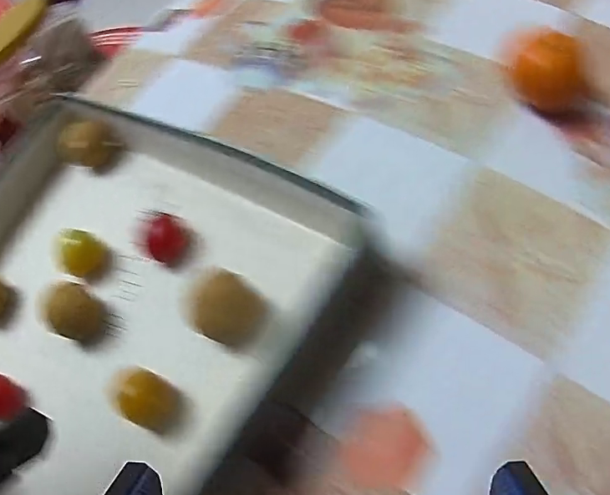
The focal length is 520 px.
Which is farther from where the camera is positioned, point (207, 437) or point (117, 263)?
point (117, 263)

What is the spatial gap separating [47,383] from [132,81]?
19.4 cm

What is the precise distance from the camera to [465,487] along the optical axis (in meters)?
0.151

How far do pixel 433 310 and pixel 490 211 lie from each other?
4.9cm

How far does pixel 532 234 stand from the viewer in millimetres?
187

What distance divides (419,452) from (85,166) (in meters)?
0.219

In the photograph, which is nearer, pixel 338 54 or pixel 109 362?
pixel 109 362

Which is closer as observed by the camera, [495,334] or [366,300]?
[495,334]

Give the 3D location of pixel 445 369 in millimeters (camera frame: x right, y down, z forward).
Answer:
(50, 42, 172)

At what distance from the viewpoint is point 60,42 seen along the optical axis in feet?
1.646

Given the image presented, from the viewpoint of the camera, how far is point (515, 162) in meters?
0.204

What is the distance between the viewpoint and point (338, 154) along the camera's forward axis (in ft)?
0.756

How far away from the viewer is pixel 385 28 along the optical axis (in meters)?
0.265

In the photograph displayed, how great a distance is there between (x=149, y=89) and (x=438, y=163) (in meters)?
0.182

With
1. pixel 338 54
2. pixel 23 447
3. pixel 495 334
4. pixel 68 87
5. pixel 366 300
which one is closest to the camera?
pixel 23 447

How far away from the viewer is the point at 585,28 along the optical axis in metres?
0.232

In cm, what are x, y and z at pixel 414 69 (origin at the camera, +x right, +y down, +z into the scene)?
(5.4, -9.1, 24.4)

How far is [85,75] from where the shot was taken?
21.74 inches

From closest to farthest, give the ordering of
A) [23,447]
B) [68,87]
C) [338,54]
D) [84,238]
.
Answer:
[23,447]
[84,238]
[338,54]
[68,87]

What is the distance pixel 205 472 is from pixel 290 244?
9.9 centimetres

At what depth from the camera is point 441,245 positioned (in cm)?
19.5

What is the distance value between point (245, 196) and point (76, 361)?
4.17 inches

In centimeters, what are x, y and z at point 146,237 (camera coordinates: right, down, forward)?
(-6.7, -0.6, 21.3)
